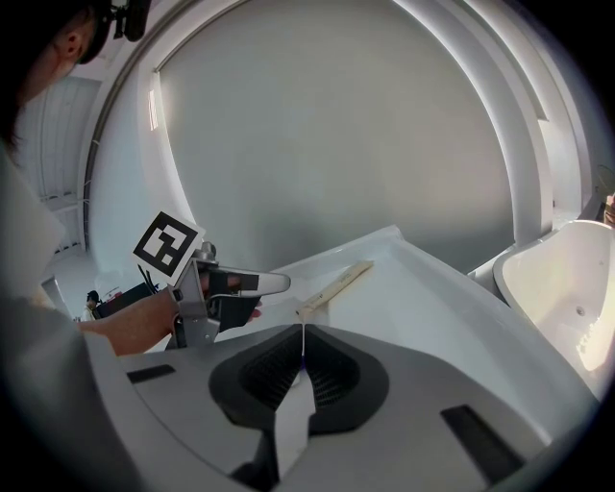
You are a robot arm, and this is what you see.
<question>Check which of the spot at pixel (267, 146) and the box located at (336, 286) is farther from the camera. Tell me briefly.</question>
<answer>It's the spot at pixel (267, 146).</answer>
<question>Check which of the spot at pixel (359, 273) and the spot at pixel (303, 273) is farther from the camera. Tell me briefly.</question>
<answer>It's the spot at pixel (303, 273).</answer>
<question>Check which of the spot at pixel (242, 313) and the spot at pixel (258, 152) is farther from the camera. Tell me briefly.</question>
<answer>It's the spot at pixel (258, 152).</answer>
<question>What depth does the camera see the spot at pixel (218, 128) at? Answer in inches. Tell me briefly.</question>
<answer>17.9 inches from the camera.</answer>
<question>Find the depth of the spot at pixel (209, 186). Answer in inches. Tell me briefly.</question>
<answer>The camera is 21.2 inches from the spot at pixel (209, 186).</answer>
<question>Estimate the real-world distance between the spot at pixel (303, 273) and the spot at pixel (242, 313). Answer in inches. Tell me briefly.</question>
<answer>Best guess: 9.8 inches.</answer>
